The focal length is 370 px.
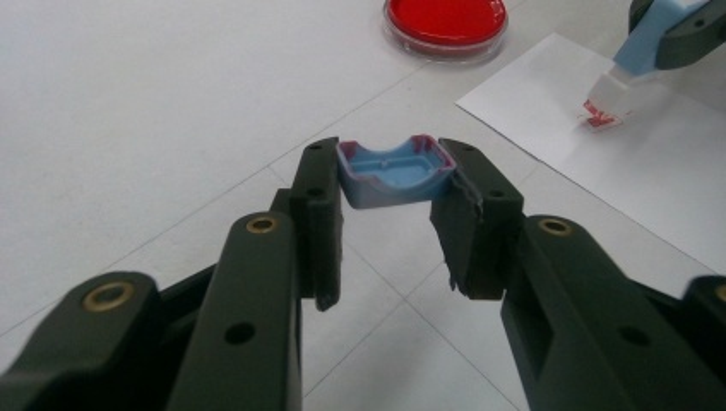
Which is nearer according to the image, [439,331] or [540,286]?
[540,286]

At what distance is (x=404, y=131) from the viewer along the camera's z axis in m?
0.20

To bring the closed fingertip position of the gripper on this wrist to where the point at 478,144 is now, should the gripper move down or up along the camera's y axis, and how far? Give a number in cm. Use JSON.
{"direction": "up", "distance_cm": 2.7}

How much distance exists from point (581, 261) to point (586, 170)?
14.1 cm

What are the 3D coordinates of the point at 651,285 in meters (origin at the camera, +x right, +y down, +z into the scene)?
(0.118, 0.033, 0.151)

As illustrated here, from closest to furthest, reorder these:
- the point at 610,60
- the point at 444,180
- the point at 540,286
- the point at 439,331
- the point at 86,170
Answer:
the point at 540,286 → the point at 444,180 → the point at 439,331 → the point at 86,170 → the point at 610,60

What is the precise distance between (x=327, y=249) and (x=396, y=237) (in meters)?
0.08

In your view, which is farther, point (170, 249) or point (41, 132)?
point (41, 132)

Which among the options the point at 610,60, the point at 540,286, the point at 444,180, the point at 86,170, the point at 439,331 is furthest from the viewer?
the point at 610,60

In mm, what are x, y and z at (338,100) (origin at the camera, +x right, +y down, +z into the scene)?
(-14, -60, 209)

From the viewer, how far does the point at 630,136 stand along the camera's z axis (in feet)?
0.65

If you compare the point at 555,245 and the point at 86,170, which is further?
the point at 86,170

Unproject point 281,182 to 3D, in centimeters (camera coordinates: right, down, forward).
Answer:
(-3.9, -1.1, 17.7)

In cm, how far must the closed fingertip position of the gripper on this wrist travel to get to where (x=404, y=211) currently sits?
6.3

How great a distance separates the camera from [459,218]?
8.9 cm

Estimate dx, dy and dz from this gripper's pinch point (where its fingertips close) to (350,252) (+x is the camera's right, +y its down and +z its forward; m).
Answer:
(-0.010, 0.024, 0.050)

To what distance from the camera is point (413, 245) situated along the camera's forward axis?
0.16 metres

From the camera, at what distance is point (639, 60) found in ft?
0.53

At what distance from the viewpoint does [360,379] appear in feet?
0.43

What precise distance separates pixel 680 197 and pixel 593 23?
149 millimetres

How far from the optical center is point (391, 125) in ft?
0.65

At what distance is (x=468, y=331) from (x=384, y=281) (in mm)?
37

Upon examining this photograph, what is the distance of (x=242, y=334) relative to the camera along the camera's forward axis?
0.05m

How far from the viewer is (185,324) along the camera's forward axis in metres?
0.07

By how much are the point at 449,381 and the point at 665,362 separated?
0.304 ft

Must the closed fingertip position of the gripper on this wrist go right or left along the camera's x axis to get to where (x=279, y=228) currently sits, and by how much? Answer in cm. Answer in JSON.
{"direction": "left", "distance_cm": 2.1}

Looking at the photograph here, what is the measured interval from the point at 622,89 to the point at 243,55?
0.680 ft
